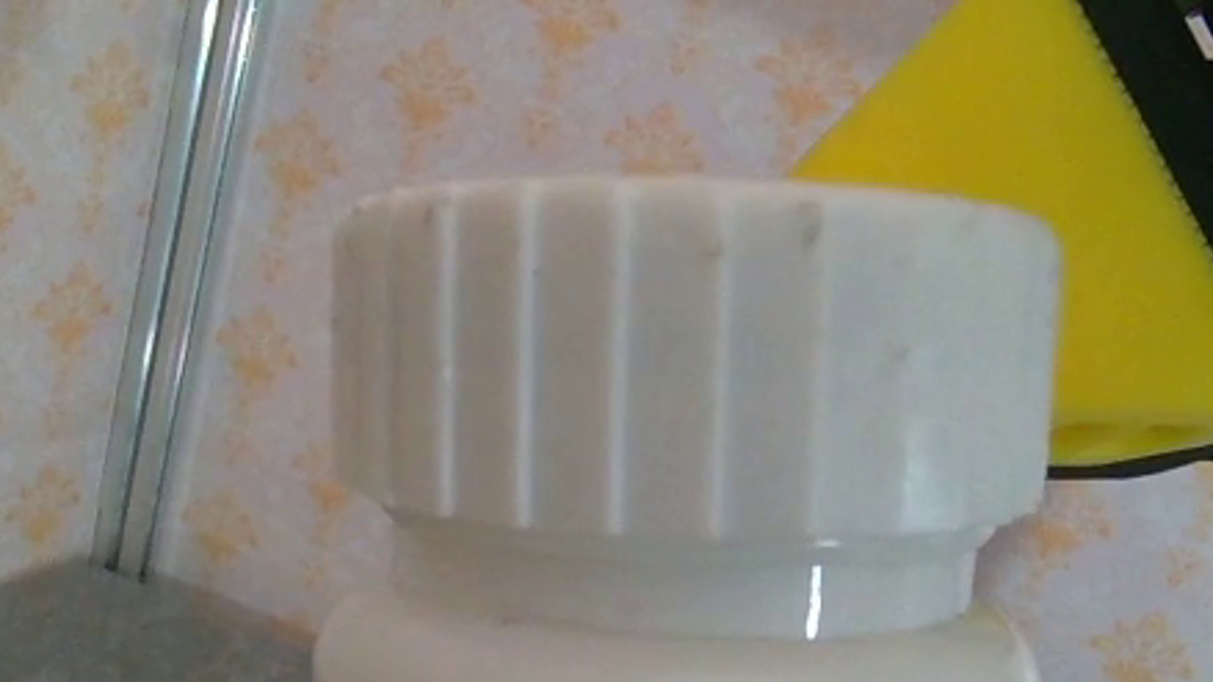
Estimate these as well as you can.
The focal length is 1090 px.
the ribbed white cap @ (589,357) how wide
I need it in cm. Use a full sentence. The breadth of the ribbed white cap @ (589,357) is about 1.6cm.
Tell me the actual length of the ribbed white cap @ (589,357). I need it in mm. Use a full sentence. Based on the photo, the length of the ribbed white cap @ (589,357) is estimated at 38mm.
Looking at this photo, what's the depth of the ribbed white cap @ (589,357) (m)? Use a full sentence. In camera coordinates, the ribbed white cap @ (589,357) has a depth of 0.048m.
